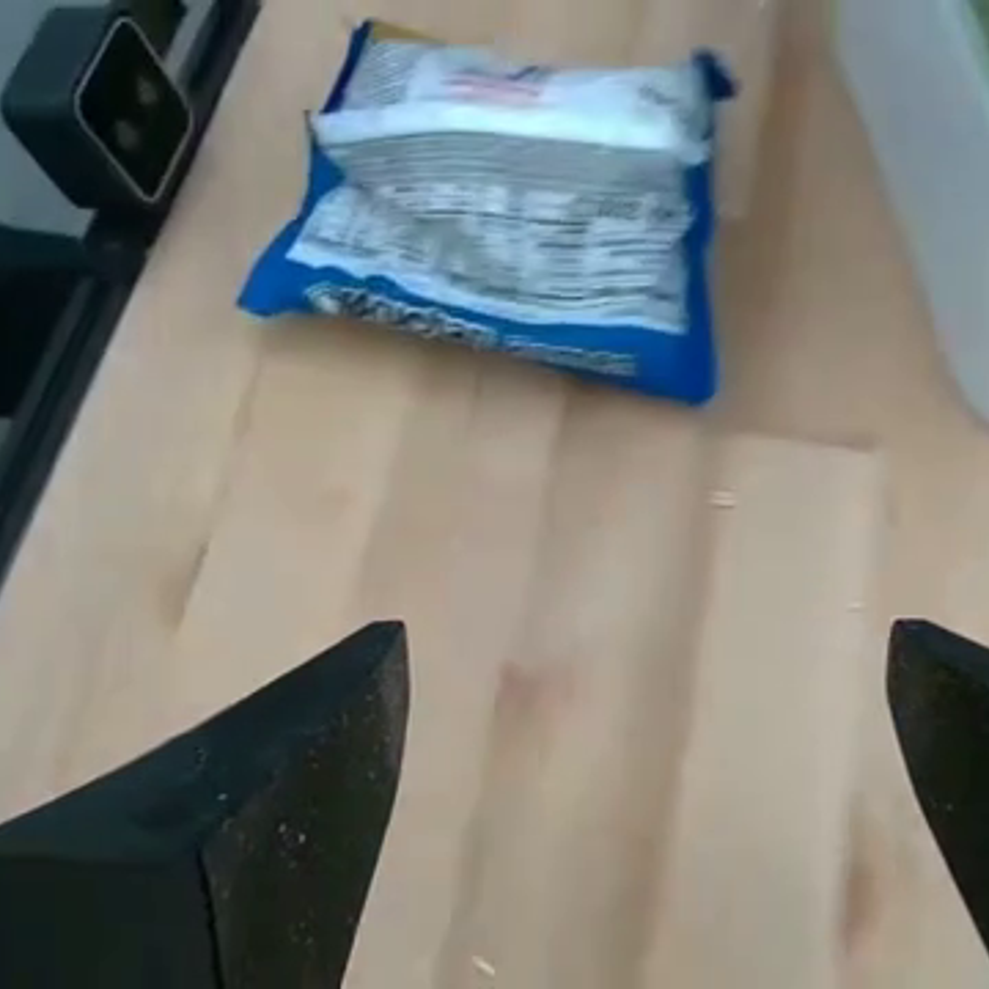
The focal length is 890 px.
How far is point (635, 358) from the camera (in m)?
0.249
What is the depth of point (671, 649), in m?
0.232
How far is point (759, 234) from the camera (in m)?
0.283
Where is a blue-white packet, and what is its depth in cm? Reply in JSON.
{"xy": [501, 229], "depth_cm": 25.1}
